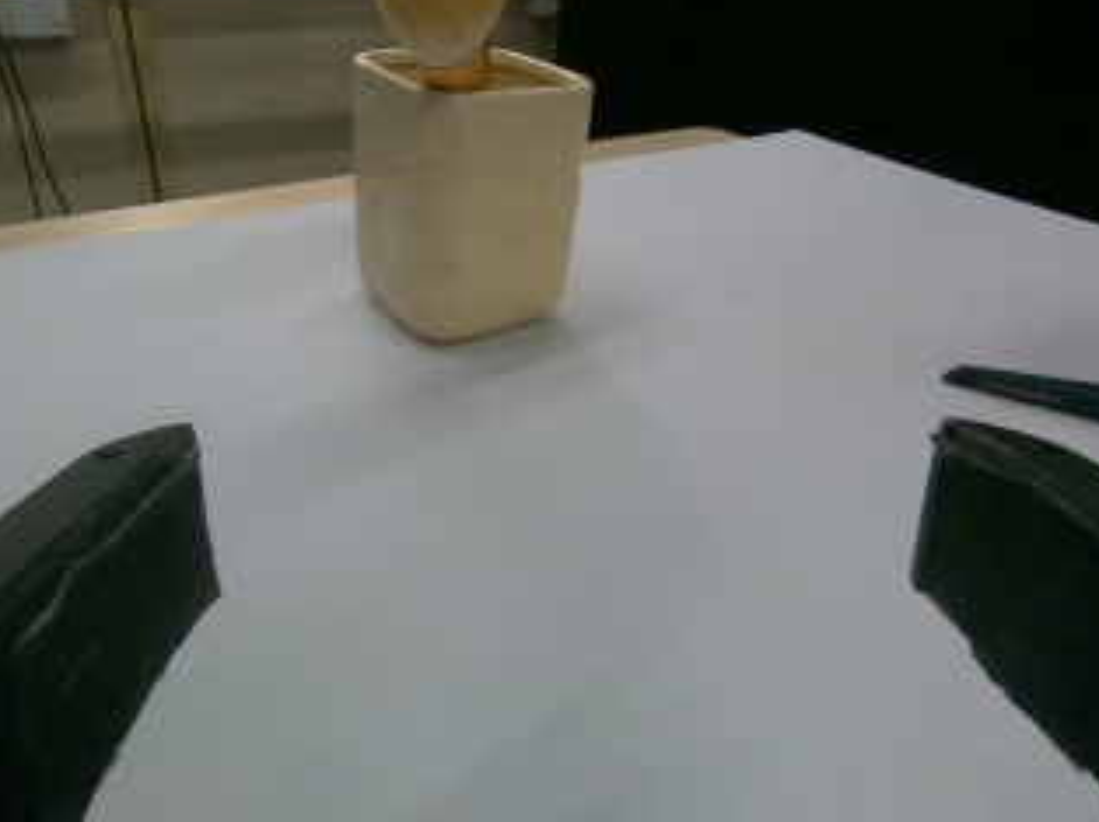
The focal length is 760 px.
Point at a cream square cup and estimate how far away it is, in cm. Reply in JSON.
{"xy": [463, 155], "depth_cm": 28.5}
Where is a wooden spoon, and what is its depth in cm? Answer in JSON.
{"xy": [432, 33], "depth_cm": 24.0}
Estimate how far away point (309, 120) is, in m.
1.551
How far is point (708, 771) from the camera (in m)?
0.182
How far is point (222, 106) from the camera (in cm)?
143.3
